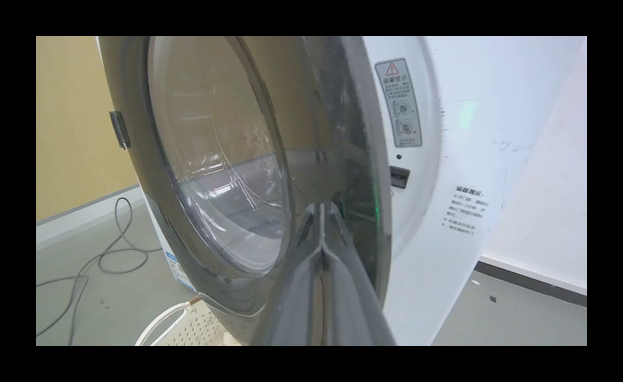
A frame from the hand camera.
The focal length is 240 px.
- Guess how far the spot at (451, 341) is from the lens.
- Approx. 0.574 m.
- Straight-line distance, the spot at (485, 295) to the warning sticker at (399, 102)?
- Approx. 0.766 m.
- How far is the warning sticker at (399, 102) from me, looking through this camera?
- Approx. 0.223 m.
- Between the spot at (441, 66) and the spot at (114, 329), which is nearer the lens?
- The spot at (441, 66).
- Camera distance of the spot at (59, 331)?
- Approx. 0.555 m.
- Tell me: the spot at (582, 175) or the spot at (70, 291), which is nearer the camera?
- The spot at (582, 175).
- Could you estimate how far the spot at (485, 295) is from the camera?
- Approx. 0.694 m.
